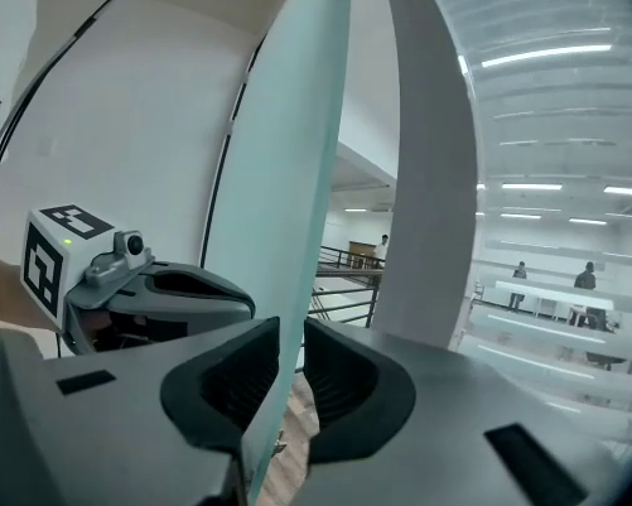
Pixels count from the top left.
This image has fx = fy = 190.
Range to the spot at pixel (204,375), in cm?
5.5 centimeters
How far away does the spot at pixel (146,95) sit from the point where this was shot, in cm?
28.3 centimeters
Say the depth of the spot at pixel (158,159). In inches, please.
14.4 inches
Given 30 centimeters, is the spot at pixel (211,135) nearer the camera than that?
Nope
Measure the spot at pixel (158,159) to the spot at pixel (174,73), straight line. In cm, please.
26.2 centimeters
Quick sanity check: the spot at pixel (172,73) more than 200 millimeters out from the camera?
Yep
